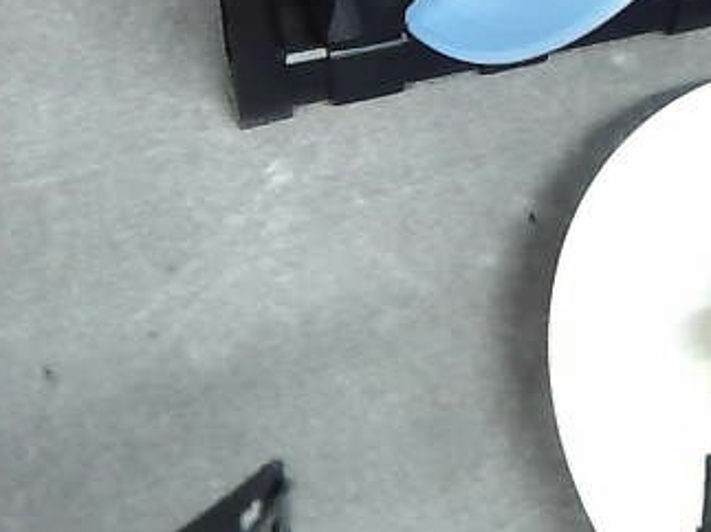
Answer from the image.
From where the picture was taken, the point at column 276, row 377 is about 293 millimeters away.
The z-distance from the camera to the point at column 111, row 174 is 311 millimeters.
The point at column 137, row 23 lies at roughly 329 millimeters from the camera.
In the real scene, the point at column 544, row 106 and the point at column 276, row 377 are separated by 126 millimeters, point to point.
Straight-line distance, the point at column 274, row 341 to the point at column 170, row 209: 51 millimeters.
